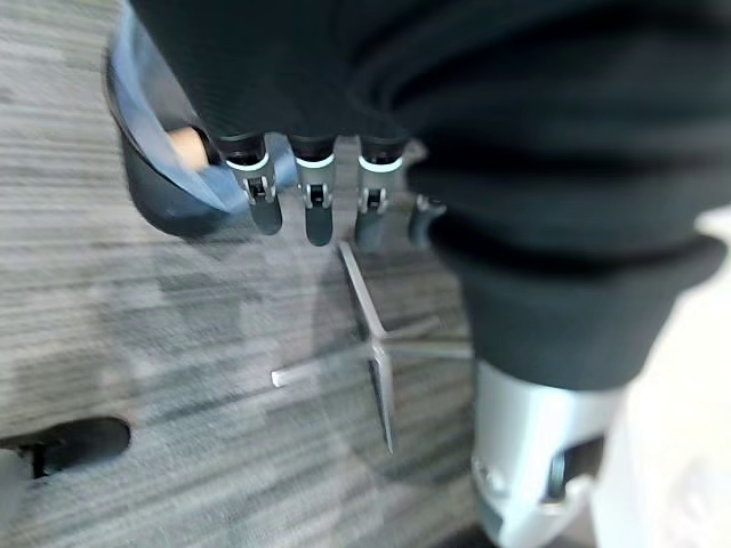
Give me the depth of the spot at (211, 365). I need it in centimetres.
I'd say 58.6 centimetres.
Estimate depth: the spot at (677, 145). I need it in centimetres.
Somewhere near 4.4 centimetres.
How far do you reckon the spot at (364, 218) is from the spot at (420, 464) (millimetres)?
Best guess: 736 millimetres.
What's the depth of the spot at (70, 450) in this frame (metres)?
Estimated at 0.476 metres.
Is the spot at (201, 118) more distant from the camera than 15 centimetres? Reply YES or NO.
NO.
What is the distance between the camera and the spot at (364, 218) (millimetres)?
That's 179 millimetres.
